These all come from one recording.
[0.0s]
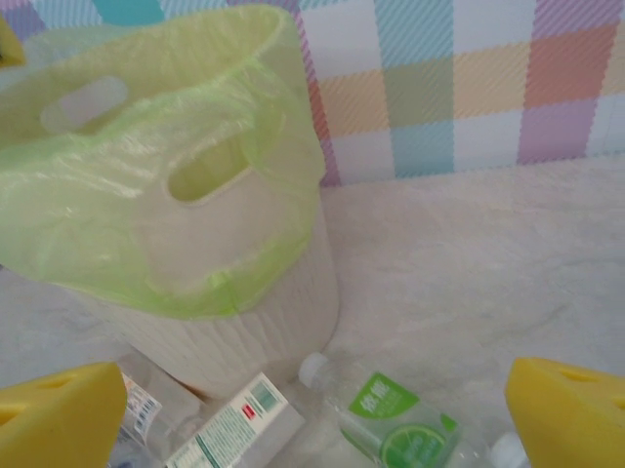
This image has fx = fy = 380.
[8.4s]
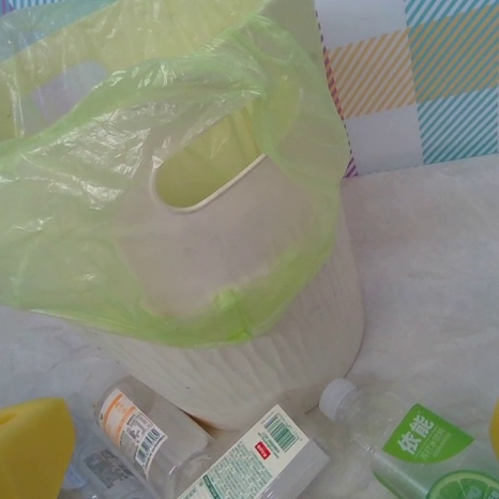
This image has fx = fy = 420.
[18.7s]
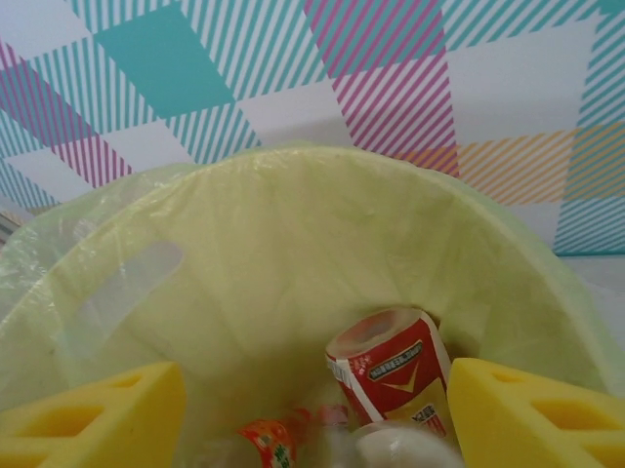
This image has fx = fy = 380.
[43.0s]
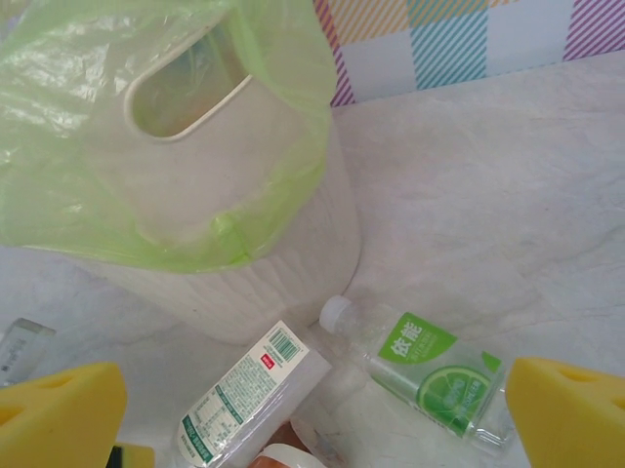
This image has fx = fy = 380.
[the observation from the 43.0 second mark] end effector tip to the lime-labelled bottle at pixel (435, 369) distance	19.3 cm
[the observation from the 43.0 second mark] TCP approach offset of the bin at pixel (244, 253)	13.6 cm
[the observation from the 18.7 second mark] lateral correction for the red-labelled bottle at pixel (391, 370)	4.5 cm to the right
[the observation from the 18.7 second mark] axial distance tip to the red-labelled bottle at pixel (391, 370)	9.3 cm
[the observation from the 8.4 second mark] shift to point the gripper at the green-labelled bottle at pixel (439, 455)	10.1 cm to the right, 15.1 cm down
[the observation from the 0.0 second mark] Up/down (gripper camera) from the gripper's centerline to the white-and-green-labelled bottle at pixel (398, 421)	down
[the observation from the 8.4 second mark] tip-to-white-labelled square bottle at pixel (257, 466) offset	1.3 cm to the left, 17.9 cm down, 12.4 cm forward
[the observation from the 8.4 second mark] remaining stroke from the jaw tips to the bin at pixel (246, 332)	13.4 cm
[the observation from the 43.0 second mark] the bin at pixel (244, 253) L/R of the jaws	left
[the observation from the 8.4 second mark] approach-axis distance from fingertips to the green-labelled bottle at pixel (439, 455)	11.1 cm
